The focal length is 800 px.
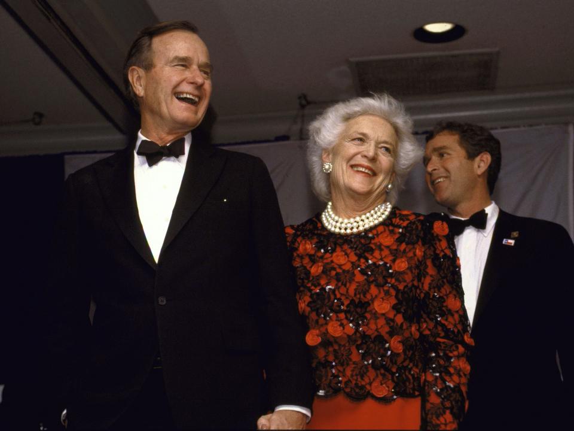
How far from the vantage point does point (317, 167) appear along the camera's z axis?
3.15 meters

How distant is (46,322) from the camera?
2.36m

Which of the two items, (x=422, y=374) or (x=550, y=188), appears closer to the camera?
(x=422, y=374)

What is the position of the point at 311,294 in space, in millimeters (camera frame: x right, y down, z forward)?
(83, 264, 2678)

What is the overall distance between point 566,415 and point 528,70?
6.54 ft

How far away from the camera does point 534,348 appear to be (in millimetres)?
3115

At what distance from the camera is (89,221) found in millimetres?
2338

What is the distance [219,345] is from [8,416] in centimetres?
81

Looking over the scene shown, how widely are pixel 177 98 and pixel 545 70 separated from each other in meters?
2.57

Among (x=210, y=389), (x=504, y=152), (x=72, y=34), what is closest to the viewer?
(x=210, y=389)

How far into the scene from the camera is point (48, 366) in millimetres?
2322

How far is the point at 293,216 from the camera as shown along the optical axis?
455 centimetres

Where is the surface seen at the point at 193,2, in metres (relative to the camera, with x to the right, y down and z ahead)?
(-0.43, -0.97, 3.63)

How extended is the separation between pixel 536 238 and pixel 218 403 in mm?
1752

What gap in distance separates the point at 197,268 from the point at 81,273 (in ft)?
1.23

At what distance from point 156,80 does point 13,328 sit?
2694 mm

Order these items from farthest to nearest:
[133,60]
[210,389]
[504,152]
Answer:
1. [504,152]
2. [133,60]
3. [210,389]

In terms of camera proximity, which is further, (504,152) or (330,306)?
(504,152)

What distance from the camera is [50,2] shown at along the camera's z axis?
3441mm

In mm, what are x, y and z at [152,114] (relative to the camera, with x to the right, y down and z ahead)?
(-428, -322, 2529)

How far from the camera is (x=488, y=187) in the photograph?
3.89 m

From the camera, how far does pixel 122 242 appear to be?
7.40 ft

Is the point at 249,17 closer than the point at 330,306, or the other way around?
the point at 330,306
